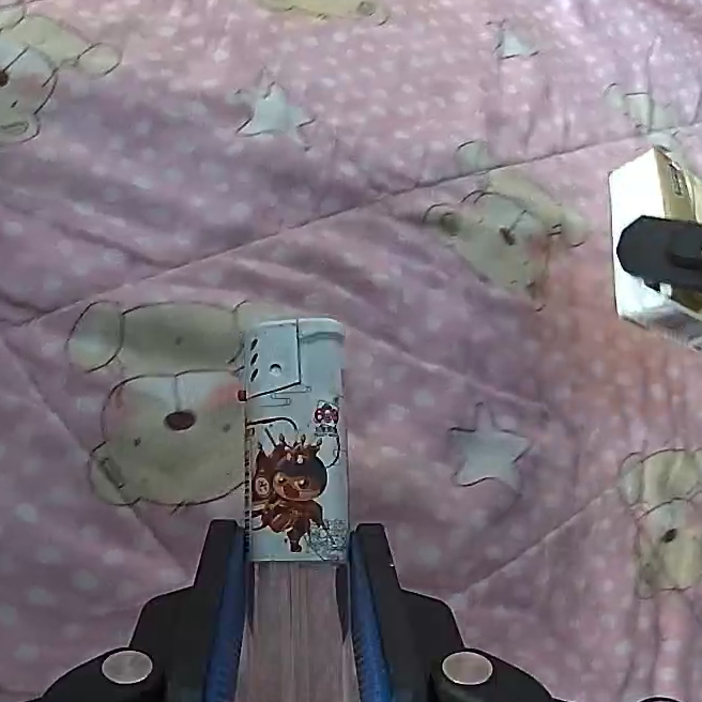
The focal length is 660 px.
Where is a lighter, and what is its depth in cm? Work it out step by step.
Pixel: (294, 438)
Opposite edges: (247, 530), (349, 530)
Apparent size = 349 − 247 = 102 px
Physical size ≈ 1.8 cm
Depth = focal length × physical size / apparent size = 660 × 1.8 / 102 = 11.6 cm
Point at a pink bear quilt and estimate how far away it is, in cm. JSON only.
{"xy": [348, 74], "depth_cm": 21.8}
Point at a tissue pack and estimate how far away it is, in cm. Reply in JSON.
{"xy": [680, 202], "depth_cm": 16.9}
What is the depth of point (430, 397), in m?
0.19
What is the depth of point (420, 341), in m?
0.19
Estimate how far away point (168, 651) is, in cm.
8.3
